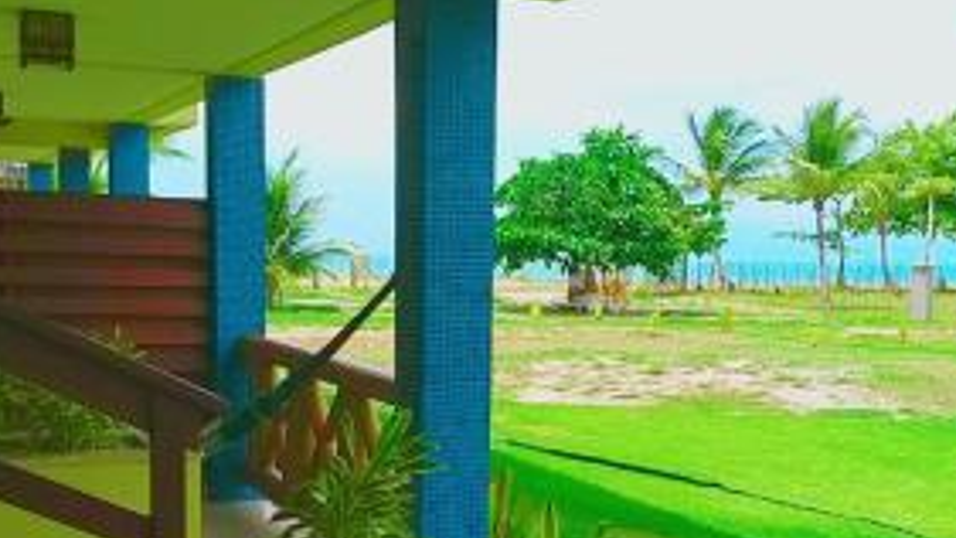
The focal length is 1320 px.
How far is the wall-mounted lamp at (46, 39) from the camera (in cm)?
486.3
